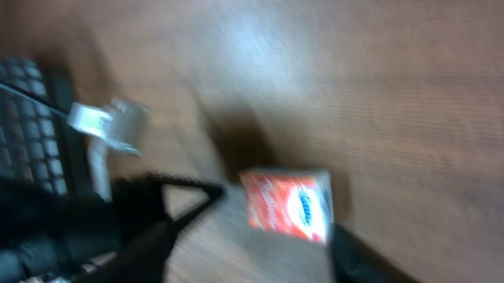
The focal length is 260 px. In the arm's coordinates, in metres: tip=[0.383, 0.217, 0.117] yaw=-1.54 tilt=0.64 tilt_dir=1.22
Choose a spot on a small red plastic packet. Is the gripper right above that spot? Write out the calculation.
Small red plastic packet: pixel (289, 200)
Going straight down, the gripper lands at: (344, 159)
Error right in the image ≈ -0.032 m
Error up in the image ≈ -0.032 m
Image right, in the arm's axes = (cos(yaw), sin(yaw)) = (cos(-1.54), sin(-1.54)) = (0.031, -1.000)
Image up, in the arm's axes = (-sin(yaw), cos(yaw)) = (1.000, 0.031)
Move = error right * image right + error up * image up = -0.032 * (0.031, -1.000) + (-0.032) * (1.000, 0.031) = (-0.033, 0.031) m
Goal = tip + move = (0.383, 0.217) + (-0.033, 0.031) = (0.350, 0.248) m
Length of the move = sqrt((-0.033)^2 + 0.031^2) = 0.045 m
Lined up (within 0.02 m)? 0.045 >= 0.02, so no
